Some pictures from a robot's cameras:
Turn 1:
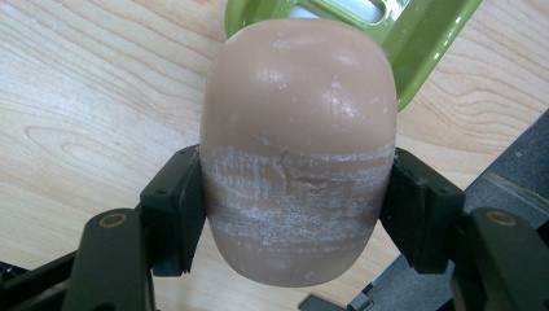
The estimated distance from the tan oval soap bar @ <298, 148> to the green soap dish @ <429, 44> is 0.092 m.
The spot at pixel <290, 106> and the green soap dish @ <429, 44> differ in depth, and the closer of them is the spot at pixel <290, 106>.
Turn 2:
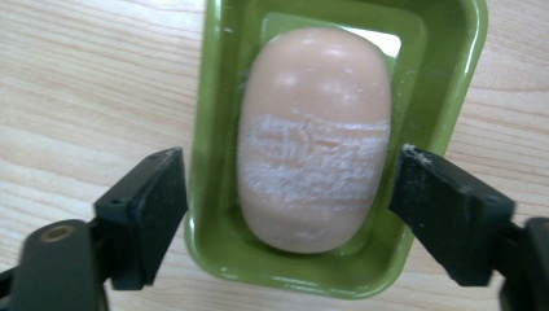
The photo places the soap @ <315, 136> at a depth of 0.083 m.
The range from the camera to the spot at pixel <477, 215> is 0.063 m.
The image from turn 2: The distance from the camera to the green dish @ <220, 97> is 0.098 m.
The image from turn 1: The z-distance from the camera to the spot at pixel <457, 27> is 0.115 m.
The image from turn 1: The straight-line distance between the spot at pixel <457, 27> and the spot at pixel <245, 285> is 0.226 m.
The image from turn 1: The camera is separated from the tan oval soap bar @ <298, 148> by 0.070 m.
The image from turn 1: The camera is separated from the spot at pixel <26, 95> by 0.163 m.
